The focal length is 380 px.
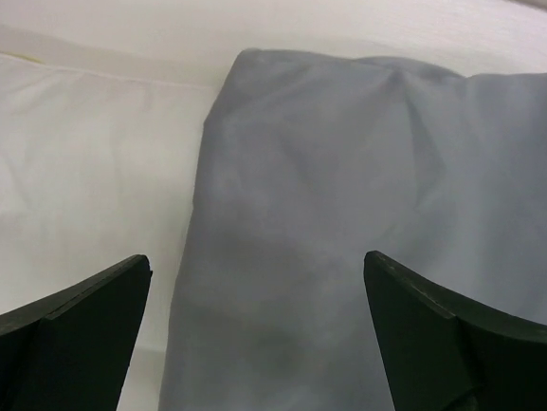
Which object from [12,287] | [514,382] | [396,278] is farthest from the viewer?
[12,287]

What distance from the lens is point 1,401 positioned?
0.066 m

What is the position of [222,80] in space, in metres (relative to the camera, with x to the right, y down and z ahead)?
(-0.041, -0.100, 0.302)

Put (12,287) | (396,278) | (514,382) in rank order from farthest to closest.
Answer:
(12,287) → (396,278) → (514,382)

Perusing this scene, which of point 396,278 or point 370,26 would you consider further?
point 370,26

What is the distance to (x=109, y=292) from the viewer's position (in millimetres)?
111

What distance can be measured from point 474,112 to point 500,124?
22 millimetres

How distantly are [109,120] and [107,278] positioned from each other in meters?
0.218

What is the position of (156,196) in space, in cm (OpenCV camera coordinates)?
(-9.1, -0.7, 29.0)

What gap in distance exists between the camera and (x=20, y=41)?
0.999ft

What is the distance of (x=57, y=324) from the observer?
3.29 inches

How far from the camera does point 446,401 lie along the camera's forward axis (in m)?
0.080

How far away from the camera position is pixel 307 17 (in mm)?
314

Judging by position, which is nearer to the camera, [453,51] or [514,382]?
[514,382]

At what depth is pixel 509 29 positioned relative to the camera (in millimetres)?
312

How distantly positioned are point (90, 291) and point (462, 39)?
338 mm

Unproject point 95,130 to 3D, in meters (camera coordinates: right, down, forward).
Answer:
(-0.140, -0.059, 0.293)

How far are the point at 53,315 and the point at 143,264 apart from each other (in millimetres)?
56

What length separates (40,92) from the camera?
0.294 meters

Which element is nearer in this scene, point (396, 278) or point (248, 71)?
point (396, 278)

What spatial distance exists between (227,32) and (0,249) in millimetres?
239

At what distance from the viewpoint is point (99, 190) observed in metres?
0.287
